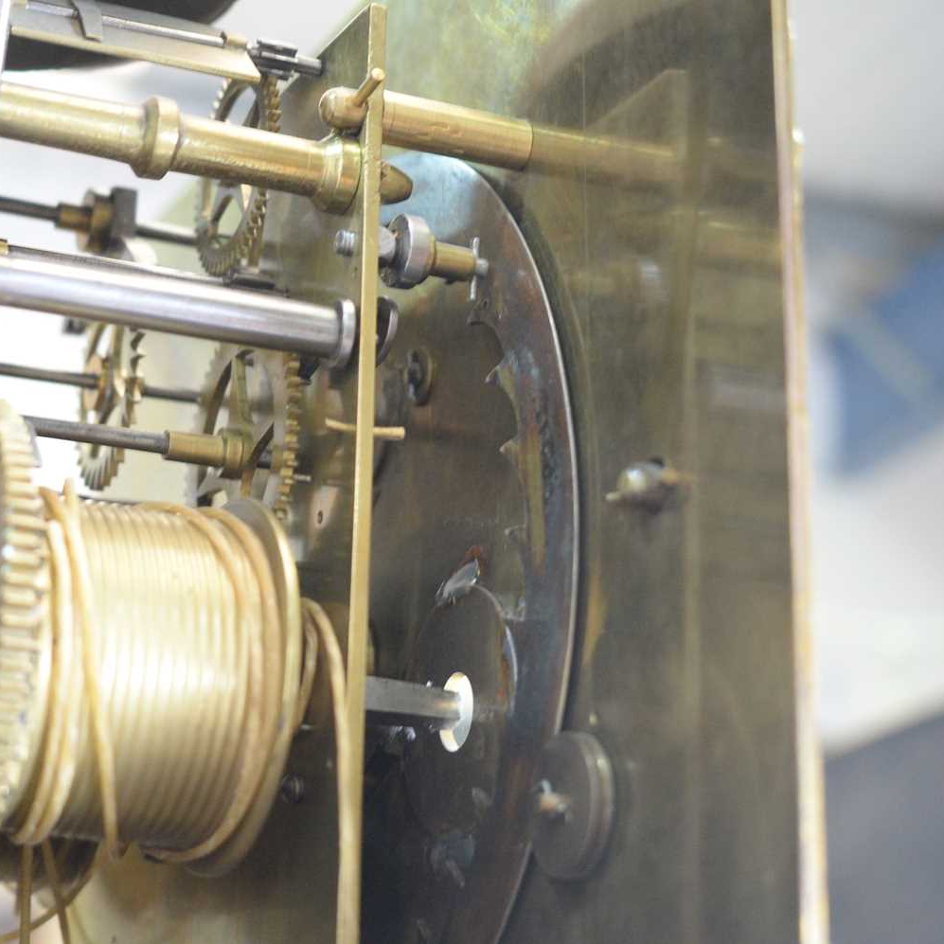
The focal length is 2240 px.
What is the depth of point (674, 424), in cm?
28.9
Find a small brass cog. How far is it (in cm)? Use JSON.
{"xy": [237, 193], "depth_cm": 38.6}
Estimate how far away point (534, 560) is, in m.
0.312
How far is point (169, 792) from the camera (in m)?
0.307
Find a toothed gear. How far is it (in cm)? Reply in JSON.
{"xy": [3, 651], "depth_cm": 28.0}
